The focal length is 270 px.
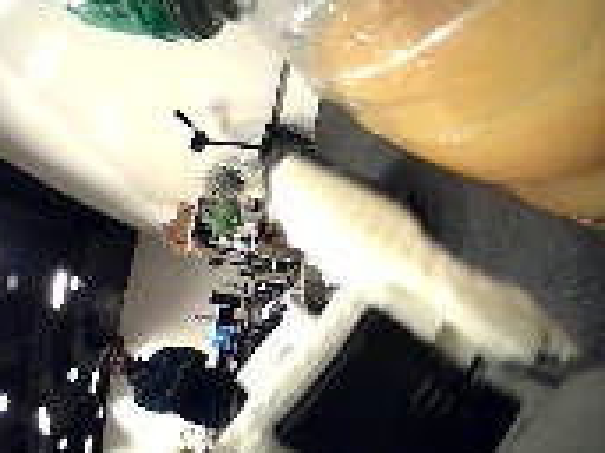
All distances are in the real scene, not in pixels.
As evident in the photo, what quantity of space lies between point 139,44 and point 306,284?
1.002 metres

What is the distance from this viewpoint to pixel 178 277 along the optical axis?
616.4cm

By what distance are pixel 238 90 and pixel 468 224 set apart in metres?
1.040

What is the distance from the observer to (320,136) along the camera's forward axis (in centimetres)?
85.6

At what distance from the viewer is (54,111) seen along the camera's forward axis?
3.670 ft

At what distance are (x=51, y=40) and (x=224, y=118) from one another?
866mm

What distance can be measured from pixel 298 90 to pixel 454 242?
931 mm

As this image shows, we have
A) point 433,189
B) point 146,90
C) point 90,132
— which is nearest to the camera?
point 433,189

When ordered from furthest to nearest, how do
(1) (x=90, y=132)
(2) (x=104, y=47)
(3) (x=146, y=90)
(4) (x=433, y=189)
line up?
(1) (x=90, y=132) → (3) (x=146, y=90) → (2) (x=104, y=47) → (4) (x=433, y=189)

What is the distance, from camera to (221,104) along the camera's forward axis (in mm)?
1106

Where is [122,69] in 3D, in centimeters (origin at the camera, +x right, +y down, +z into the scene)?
(-71.7, -66.4, 85.8)

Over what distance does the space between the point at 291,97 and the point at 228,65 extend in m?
0.279

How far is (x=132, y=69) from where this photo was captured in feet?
2.831

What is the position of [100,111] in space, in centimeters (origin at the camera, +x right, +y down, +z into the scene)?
(-108.4, -64.5, 115.8)

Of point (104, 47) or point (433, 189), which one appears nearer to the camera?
point (433, 189)

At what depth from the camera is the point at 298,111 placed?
1112 millimetres

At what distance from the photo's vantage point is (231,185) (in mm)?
1597

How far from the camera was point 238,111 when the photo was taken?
115.3cm

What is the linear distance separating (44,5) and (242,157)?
50.29 inches

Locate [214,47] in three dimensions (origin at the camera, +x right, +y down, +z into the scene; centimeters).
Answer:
(-27.5, -61.5, 78.7)

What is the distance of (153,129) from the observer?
1336 millimetres

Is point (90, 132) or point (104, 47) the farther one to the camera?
point (90, 132)
